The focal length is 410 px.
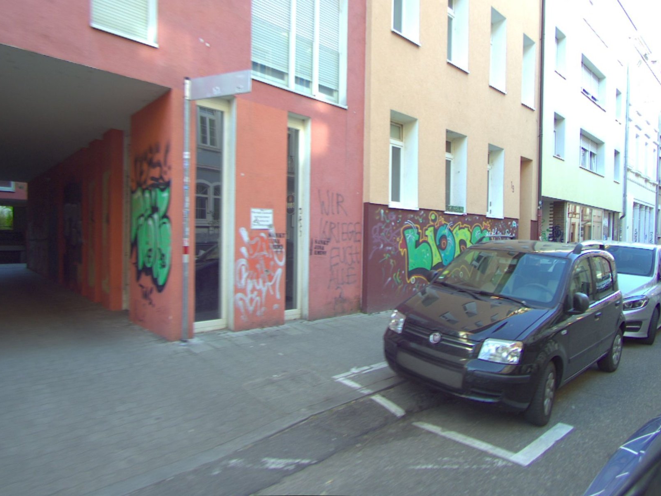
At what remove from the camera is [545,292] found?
412 cm

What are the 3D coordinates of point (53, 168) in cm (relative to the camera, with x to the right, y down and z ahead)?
(-744, -206, 1055)

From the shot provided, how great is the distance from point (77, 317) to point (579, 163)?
16.7 meters

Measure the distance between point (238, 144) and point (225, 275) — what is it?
183 cm

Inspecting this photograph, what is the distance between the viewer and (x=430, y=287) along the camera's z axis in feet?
15.5

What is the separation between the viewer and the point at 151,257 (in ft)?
18.3

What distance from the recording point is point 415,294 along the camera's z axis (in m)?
4.50

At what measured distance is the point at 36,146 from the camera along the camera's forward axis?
8.32 meters

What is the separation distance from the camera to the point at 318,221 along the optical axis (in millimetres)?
6859

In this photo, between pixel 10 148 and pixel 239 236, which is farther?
pixel 10 148

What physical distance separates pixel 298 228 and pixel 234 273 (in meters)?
1.49

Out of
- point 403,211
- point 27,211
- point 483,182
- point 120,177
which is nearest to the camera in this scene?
point 120,177

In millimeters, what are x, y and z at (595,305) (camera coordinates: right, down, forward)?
(2689, 561, 4365)

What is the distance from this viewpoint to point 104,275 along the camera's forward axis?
7253 millimetres

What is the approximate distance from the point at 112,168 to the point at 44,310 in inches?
102

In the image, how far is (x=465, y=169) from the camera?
396 inches

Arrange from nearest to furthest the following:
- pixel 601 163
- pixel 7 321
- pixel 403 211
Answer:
pixel 7 321, pixel 403 211, pixel 601 163

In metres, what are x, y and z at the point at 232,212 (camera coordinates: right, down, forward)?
(-1.40, -0.49, 5.79)

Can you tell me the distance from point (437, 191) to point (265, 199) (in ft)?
14.6

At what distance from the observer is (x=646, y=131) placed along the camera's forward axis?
2440 cm

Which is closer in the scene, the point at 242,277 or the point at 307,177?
the point at 242,277

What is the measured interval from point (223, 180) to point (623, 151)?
21.5m
